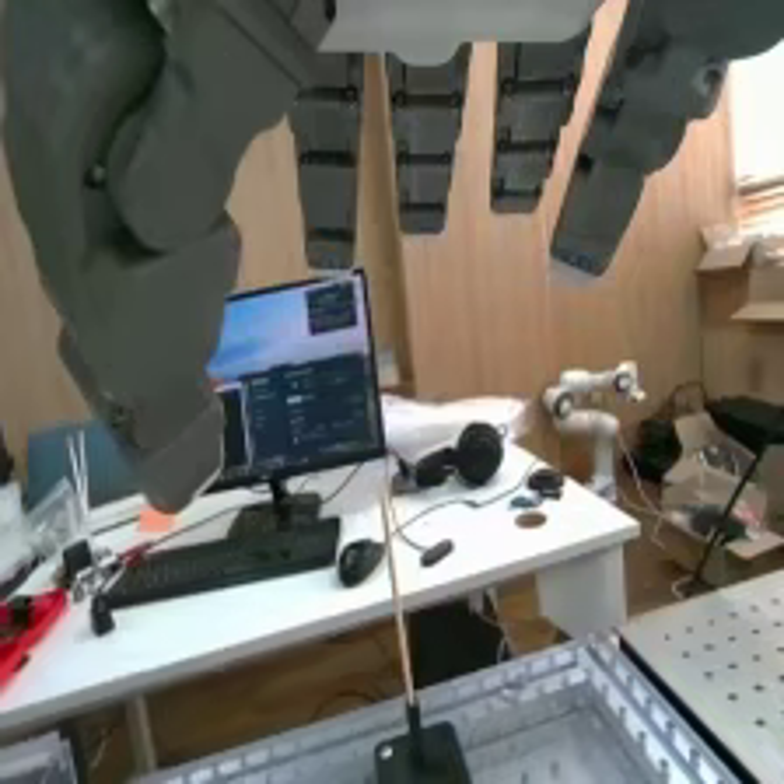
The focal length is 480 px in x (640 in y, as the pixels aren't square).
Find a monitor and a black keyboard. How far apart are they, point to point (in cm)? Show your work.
Monitor: at (292, 369), depth ~ 108.1 cm
Black keyboard: at (229, 561), depth ~ 93.1 cm
Difference across the image ~ 30.1 cm
Depth difference = 108.1 - 93.1 = 15.0 cm
Total distance = sqrt(difference across the image**2 + depth difference**2) = sqrt(30.1**2 + 15.0**2) = 33.6 cm
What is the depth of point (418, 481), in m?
1.122
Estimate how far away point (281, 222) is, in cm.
275.8
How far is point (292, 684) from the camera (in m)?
1.898
